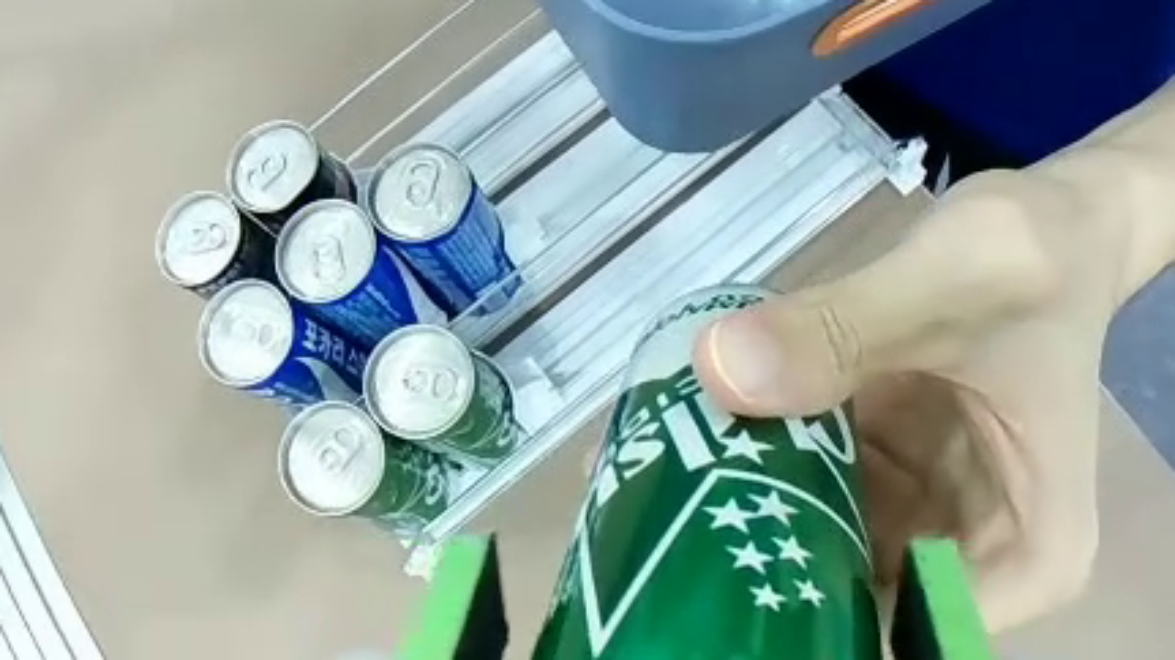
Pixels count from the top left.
Input: How wide is the green can at (342, 467), so I know how far to open the claw? Tell me briefly.
Output: 0.040 metres wide.
Input: Estimate depth: the green can at (342, 467). Tell me briefly.
Output: The camera is 0.417 metres from the green can at (342, 467).
